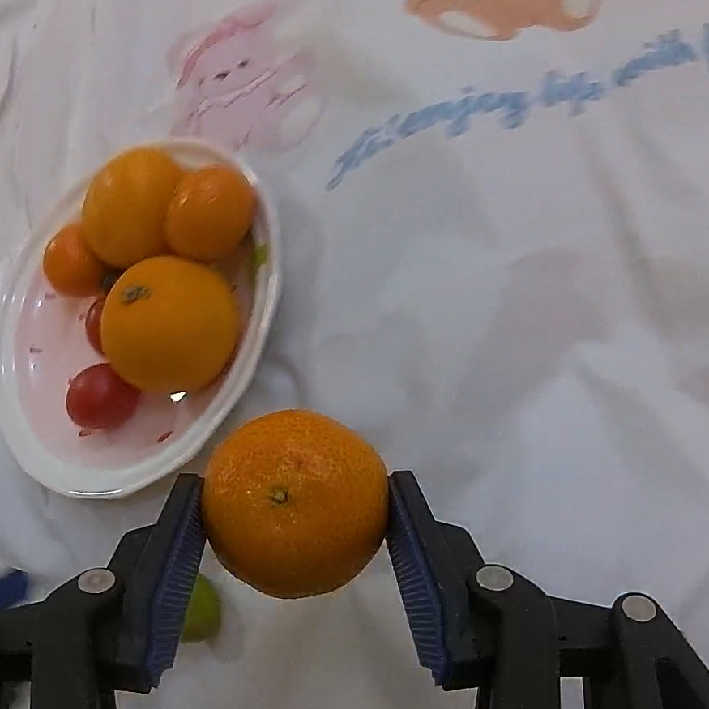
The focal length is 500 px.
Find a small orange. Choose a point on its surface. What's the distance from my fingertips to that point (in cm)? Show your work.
Where the fingertips would meet: pixel (300, 497), depth ≈ 12.9 cm
Small orange: pixel (295, 487), depth ≈ 10.1 cm
Forward = object depth - fingertip depth = 10.1 - 12.9 = -2.8 cm
Right of the fingertips ≈ -0.1 cm
Down from the fingertips ≈ -1.0 cm
Distance = sqrt(forward^2 + right^2 + down^2) = sqrt((-2.8)^2 + (-0.1)^2 + (-1.0)^2) = 3.0 cm
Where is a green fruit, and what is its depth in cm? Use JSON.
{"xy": [204, 604], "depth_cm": 19.2}
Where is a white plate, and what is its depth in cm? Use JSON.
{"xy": [42, 348], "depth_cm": 28.2}
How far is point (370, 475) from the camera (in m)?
0.106
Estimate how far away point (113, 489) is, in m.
0.207
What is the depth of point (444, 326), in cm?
17.2
